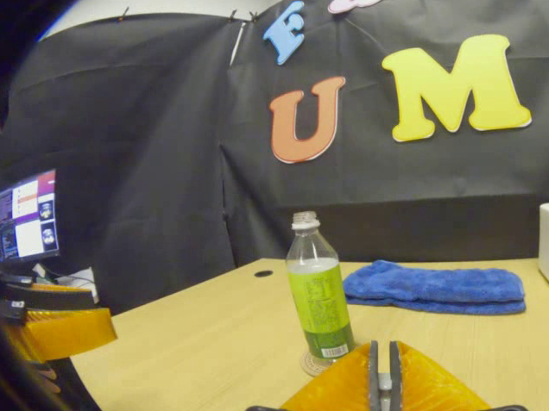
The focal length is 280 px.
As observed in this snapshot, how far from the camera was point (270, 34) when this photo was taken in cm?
104.8

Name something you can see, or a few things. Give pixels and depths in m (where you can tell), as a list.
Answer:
- bottle [319, 292]: 0.271 m
- monitor [27, 216]

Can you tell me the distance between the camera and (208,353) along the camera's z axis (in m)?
0.38

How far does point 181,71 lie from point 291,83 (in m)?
0.52

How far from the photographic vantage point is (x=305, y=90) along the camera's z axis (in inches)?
34.54

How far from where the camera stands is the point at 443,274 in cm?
43.8

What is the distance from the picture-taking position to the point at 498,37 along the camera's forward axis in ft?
1.29

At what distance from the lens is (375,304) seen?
44.5cm

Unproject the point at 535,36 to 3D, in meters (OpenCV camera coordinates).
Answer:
(0.544, -0.512, 0.313)

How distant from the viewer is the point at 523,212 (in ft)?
1.35

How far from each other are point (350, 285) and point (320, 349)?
0.787 ft

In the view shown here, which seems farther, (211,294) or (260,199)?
(260,199)

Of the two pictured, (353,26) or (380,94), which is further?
(353,26)

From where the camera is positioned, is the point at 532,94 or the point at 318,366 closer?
the point at 318,366

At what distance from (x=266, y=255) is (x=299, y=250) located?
2.490 feet

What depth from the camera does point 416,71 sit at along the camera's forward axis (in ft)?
1.91

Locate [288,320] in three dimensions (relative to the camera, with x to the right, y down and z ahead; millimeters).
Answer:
(11, 232, 460)

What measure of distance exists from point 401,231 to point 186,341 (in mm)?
581
